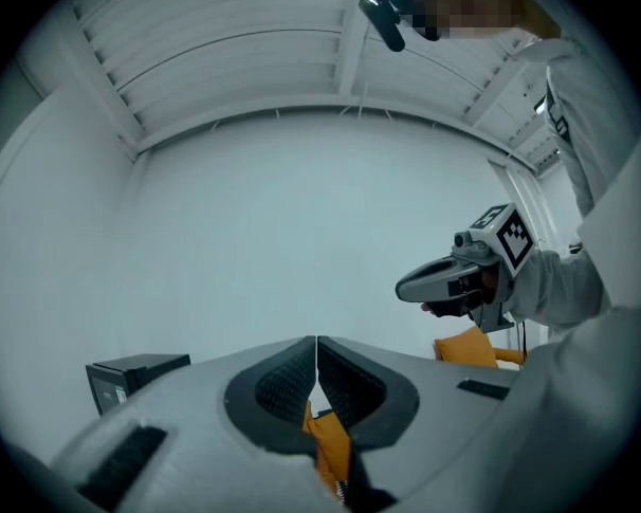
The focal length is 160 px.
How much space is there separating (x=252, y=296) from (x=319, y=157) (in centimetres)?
98.3

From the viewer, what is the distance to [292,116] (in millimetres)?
1095

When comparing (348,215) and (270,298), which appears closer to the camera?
(270,298)

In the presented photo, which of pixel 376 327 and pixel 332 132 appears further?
pixel 332 132

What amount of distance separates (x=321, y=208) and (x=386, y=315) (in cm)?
68.0

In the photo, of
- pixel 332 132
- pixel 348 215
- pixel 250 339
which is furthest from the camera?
pixel 332 132

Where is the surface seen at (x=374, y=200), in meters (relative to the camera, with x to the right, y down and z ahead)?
(0.341, -0.351, 0.943)

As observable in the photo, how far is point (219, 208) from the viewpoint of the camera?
0.83 m

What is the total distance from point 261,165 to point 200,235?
592 mm

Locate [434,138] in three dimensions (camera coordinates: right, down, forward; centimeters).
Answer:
(118.4, -122.8, 123.3)

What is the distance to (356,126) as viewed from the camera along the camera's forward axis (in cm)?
112.8

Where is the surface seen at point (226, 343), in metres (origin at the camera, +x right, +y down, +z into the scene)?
(-0.458, 0.427, 0.654)

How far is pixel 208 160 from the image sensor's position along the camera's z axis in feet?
3.01

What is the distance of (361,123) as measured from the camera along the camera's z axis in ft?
3.76

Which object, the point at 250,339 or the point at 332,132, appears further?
the point at 332,132

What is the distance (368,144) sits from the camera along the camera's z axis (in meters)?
1.08

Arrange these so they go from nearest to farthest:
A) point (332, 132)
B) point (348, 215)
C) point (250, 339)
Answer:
point (250, 339), point (348, 215), point (332, 132)

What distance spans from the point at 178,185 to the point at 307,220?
3.222ft

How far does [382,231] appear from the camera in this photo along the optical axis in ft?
2.93

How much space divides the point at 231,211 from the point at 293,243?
0.43 meters

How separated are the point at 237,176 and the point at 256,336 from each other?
0.97 meters

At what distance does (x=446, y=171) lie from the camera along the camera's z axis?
3.616 ft

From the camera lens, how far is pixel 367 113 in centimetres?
120.2
